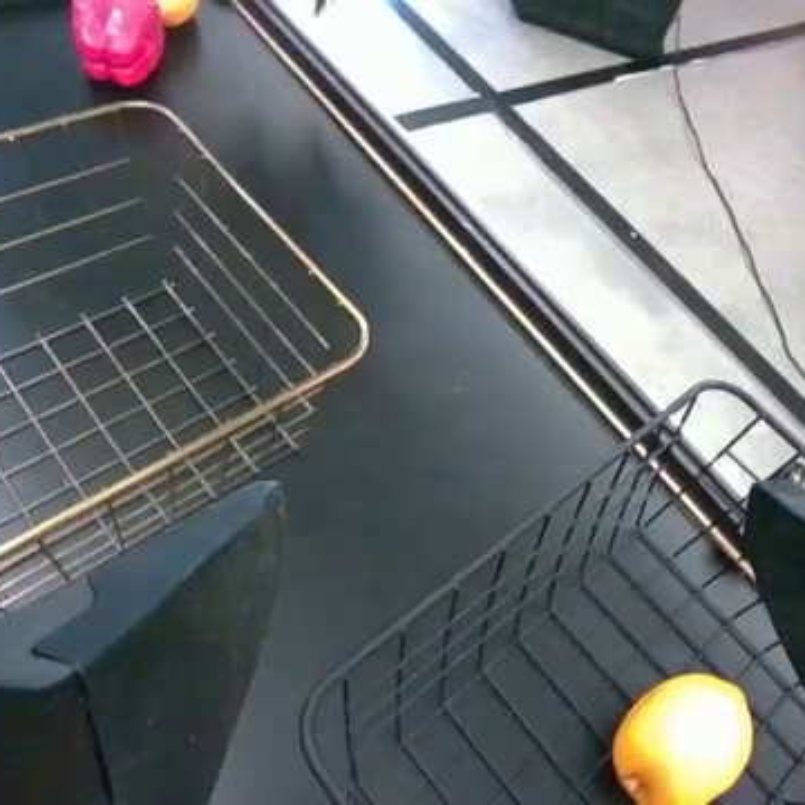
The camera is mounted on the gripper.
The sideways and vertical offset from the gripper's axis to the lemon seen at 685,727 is 95 millimeters right and 217 millimeters down.
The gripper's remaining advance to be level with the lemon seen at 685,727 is 181 millimeters.
